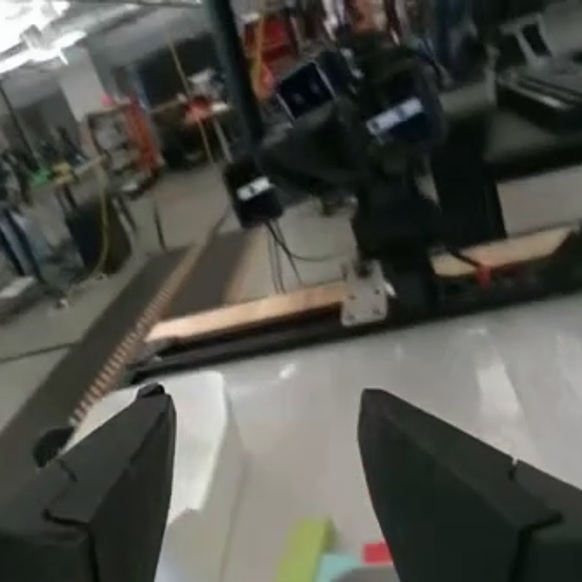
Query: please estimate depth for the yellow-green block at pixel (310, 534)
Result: 40 cm
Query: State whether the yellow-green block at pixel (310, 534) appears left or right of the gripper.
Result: Right
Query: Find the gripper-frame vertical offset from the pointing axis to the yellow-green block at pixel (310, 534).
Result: Down by 23 cm
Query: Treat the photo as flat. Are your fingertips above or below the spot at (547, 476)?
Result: Above
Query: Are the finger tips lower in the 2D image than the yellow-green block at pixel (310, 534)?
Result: No
